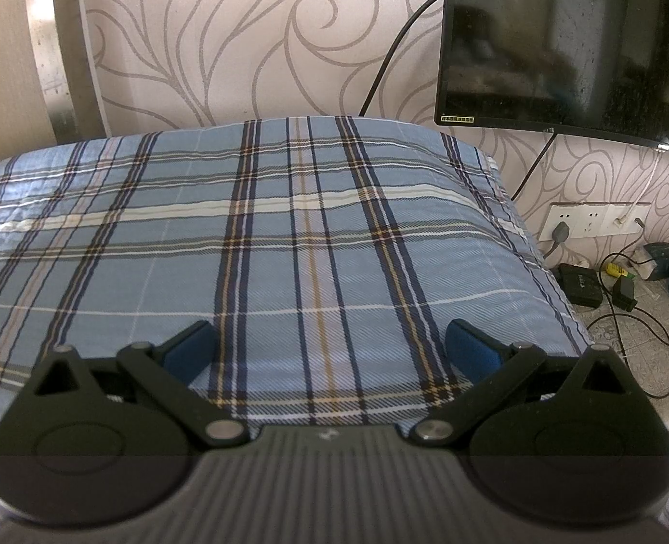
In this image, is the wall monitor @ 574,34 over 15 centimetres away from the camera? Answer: yes
